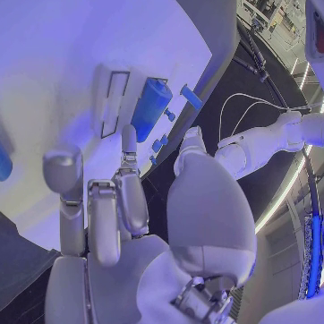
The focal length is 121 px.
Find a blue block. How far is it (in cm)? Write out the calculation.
Pixel: (150, 108)
Endpoints: (137, 104), (162, 114)
Apparent size = sqrt((162 - 137)^2 + (114 - 104)^2) = 27 px
Physical size: about 2.7 cm
Distance = focal length * physical size / apparent size = 121 * 2.7 / 27 = 12.1 cm
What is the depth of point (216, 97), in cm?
59.6
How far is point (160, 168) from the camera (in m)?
1.001
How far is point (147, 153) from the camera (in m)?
0.306
